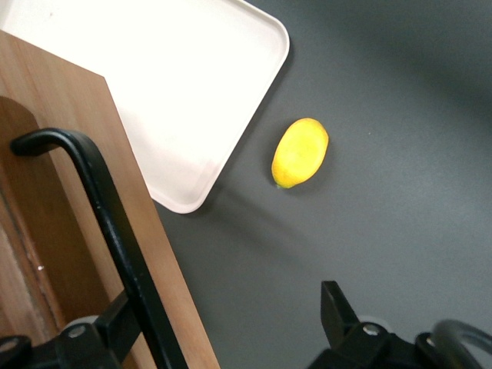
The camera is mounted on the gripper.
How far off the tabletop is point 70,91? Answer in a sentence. Point 70,91 is 20.9 centimeters above the tabletop.
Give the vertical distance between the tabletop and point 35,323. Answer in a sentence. Relative to the tabletop, the height of point 35,323 is 28.1 centimeters.
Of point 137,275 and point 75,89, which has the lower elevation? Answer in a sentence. Of point 137,275 and point 75,89, point 75,89 is lower.
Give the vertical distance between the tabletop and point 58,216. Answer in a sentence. Relative to the tabletop, the height of point 58,216 is 25.3 centimeters.
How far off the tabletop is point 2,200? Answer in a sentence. Measured up from the tabletop, point 2,200 is at 27.3 centimeters.
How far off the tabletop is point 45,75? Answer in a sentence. Relative to the tabletop, the height of point 45,75 is 22.3 centimeters.
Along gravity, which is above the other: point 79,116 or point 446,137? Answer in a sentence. The one that's higher is point 79,116.
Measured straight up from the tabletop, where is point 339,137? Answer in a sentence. Point 339,137 is 0.0 centimeters above the tabletop.
